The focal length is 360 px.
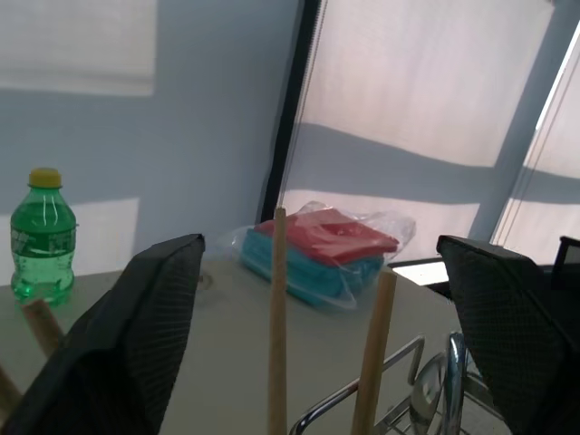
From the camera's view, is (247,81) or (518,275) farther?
(247,81)

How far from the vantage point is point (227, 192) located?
881 millimetres

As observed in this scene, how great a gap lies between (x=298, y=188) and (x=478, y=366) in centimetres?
93.3

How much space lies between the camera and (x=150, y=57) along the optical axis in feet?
2.137

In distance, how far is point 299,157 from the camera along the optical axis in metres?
0.968

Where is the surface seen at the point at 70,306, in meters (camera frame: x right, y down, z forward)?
(-0.265, 0.104, 0.427)

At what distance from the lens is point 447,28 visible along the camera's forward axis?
3.571 feet

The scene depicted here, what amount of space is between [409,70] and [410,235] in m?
0.594

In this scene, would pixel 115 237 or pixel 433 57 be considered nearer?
pixel 115 237

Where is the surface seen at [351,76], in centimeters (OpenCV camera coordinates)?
(16.2, -38.5, 95.4)

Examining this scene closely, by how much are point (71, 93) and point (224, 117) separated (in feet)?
0.998

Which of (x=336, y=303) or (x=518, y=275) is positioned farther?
(x=336, y=303)

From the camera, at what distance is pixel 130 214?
0.733 metres

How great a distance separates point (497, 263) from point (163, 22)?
73.0 cm

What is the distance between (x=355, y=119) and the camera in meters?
1.028

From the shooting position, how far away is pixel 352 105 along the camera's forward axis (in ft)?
3.272

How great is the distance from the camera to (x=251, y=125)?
0.857 m
